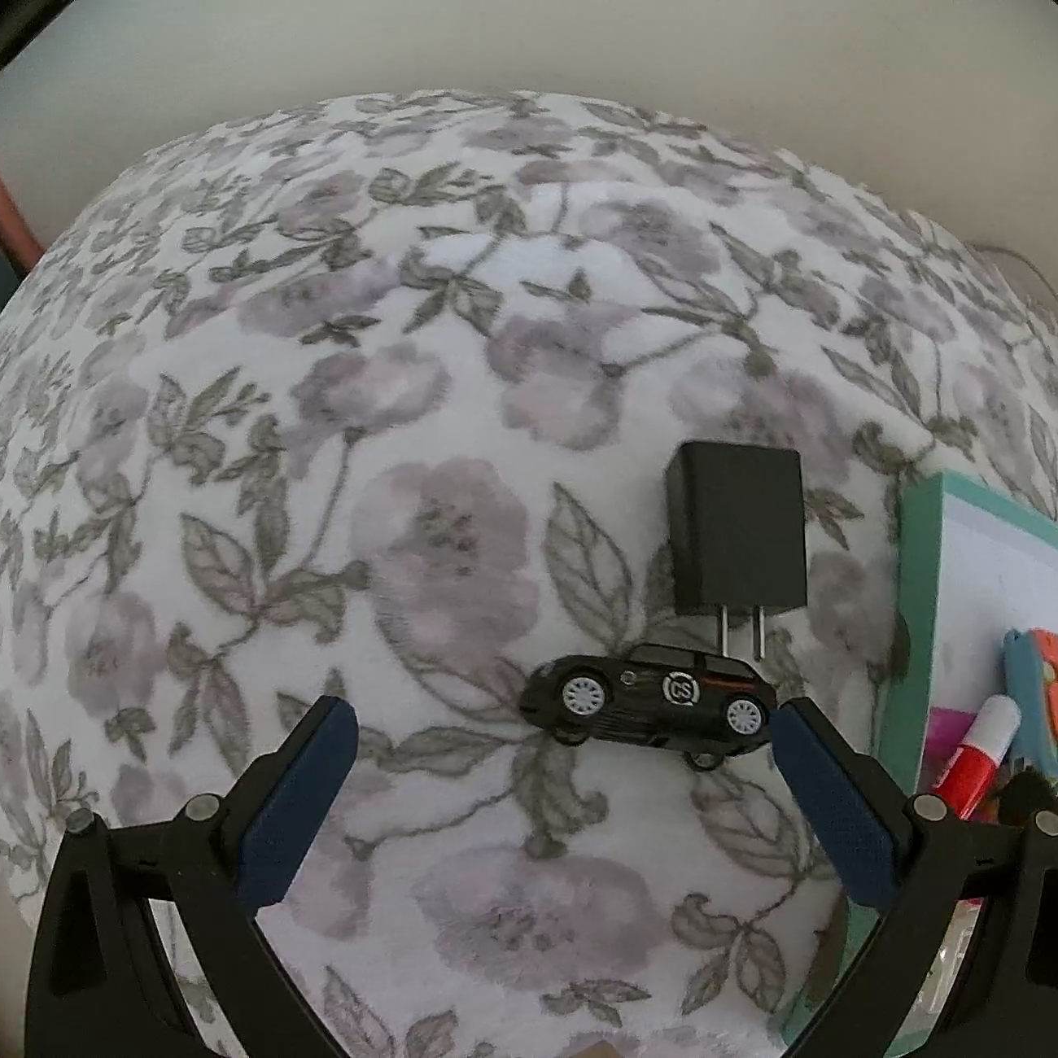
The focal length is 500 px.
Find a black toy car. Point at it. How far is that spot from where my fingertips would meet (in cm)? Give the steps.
Where the fingertips would meet: pixel (560, 689), depth ≈ 13.1 cm
Black toy car: pixel (697, 703), depth ≈ 12.5 cm
Ahead = object depth - fingertip depth = 12.5 - 13.1 = -0.6 cm
Right of the fingertips ≈ 3.6 cm
Down from the fingertips ≈ 0.3 cm
Distance = sqrt(ahead^2 + right^2 + down^2) = sqrt((-0.6)^2 + 3.6^2 + 0.3^2) = 3.7 cm
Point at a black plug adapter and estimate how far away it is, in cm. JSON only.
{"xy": [733, 497], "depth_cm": 14.4}
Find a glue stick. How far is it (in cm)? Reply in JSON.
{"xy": [964, 780], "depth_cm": 11.6}
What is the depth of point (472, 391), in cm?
18.4
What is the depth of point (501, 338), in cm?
19.0
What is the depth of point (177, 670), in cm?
14.9
